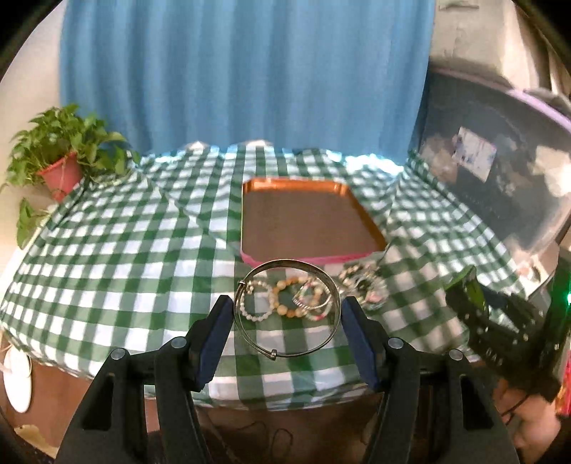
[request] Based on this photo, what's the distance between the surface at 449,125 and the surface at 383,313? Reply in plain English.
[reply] As the crow flies, the surface at 449,125 to the surface at 383,313 is 0.647m.
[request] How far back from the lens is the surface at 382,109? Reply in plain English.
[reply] From the viewpoint of this photo, the surface at 382,109 is 0.547m away.
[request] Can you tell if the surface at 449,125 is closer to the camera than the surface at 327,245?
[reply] No
